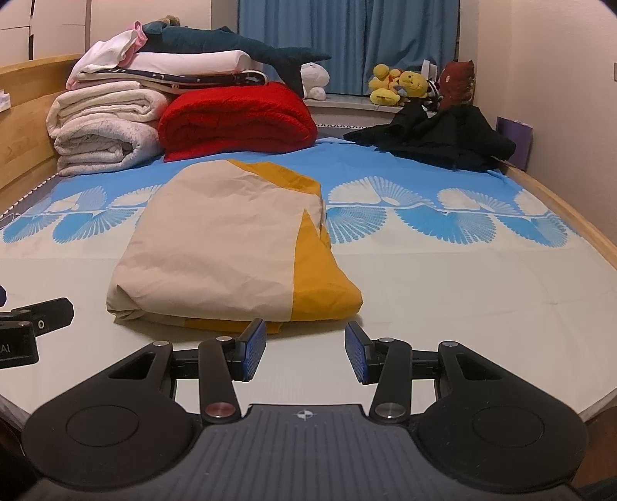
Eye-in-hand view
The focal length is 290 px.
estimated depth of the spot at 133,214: 648 mm
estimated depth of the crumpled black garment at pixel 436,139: 1024 mm
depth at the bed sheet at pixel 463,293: 419 mm
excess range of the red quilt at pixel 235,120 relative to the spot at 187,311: 611 mm
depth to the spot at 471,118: 945 mm
